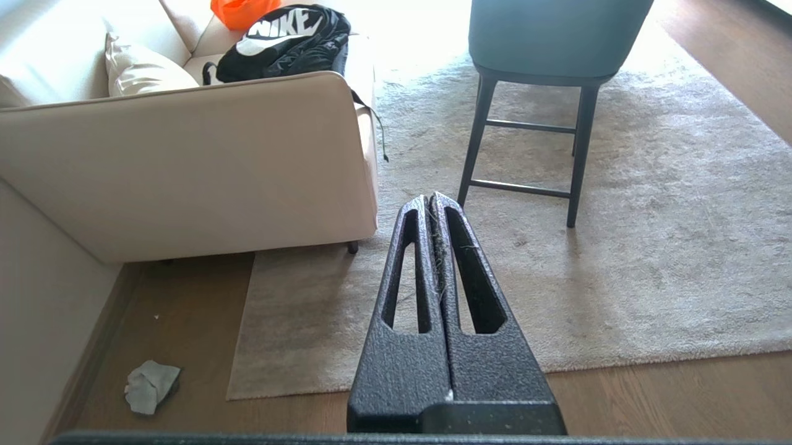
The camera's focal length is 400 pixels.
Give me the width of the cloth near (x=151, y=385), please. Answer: 11.6 centimeters
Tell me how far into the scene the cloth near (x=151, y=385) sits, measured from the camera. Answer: 104.8 centimeters
